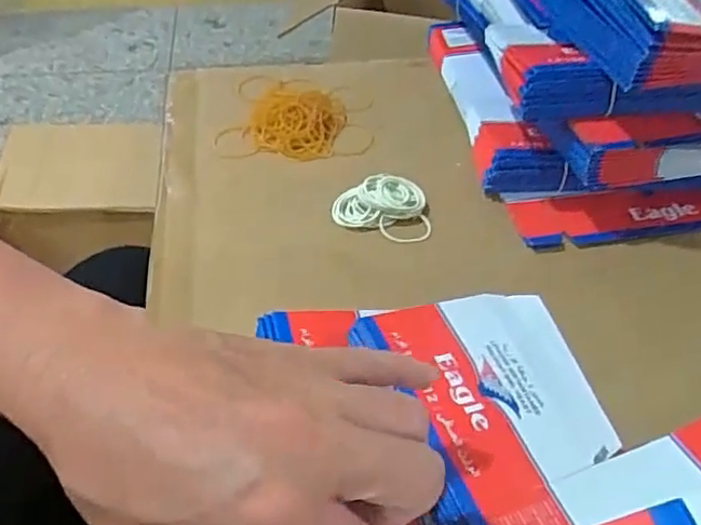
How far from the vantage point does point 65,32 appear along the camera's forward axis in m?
2.543

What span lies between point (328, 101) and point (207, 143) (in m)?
0.118

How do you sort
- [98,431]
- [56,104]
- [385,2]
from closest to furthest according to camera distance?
[98,431]
[385,2]
[56,104]

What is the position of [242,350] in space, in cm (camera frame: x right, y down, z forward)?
(-3.7, 3.0, 22.4)

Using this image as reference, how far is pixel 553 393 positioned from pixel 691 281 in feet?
0.639

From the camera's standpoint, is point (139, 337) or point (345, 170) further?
point (345, 170)

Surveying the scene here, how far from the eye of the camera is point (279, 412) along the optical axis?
20.5cm

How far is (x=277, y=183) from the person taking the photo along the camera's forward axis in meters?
0.537

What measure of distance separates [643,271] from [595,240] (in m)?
0.041

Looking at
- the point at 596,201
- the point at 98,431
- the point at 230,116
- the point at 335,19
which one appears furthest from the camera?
the point at 335,19

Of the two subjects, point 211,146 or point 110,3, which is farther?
point 110,3

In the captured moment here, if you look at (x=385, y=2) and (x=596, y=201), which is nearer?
(x=596, y=201)

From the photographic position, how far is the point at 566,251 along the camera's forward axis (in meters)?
0.499

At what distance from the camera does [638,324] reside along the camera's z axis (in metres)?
0.500

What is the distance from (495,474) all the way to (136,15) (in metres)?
2.617

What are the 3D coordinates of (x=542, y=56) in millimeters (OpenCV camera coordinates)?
(132, -142, 457)

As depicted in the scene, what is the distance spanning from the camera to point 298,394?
0.696ft

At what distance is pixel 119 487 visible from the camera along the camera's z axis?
197 mm

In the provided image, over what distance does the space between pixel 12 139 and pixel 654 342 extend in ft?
3.822

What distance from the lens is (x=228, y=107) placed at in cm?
60.7

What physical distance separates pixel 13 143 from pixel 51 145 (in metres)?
0.068

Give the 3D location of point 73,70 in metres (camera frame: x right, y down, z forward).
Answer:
(-0.928, -0.644, 2.198)

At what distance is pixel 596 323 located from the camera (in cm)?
50.2
